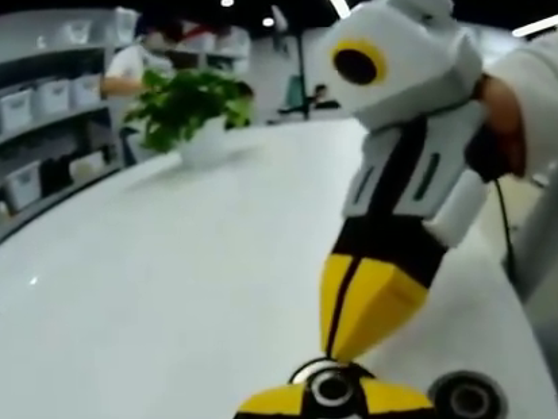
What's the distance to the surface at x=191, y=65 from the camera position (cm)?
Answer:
~326.4 centimetres.
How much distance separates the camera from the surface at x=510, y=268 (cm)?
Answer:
~19.1 centimetres.
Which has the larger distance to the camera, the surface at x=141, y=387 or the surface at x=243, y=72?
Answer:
The surface at x=243, y=72.
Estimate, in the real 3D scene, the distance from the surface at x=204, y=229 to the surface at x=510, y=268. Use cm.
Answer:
~34.1 centimetres.
